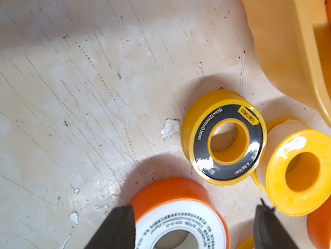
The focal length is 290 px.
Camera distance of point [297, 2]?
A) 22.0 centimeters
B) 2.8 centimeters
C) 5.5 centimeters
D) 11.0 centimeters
D) 11.0 centimeters
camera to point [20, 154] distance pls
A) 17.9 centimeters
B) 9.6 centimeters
A) 17.9 centimeters
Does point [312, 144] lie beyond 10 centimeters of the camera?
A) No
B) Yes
B) Yes
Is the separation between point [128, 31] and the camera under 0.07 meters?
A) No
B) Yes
A) No
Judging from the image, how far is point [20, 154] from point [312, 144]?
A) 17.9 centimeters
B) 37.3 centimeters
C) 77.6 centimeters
A) 17.9 centimeters
